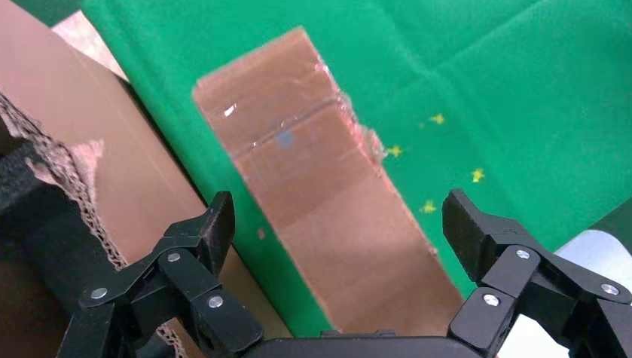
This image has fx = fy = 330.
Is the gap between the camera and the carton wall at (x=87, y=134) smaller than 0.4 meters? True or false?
true
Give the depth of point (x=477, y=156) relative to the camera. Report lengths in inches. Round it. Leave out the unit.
15
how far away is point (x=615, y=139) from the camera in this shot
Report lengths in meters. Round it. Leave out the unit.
0.39
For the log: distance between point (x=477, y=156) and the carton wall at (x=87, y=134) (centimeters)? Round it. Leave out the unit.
38
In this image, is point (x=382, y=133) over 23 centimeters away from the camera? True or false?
true
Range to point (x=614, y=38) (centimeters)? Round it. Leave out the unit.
39
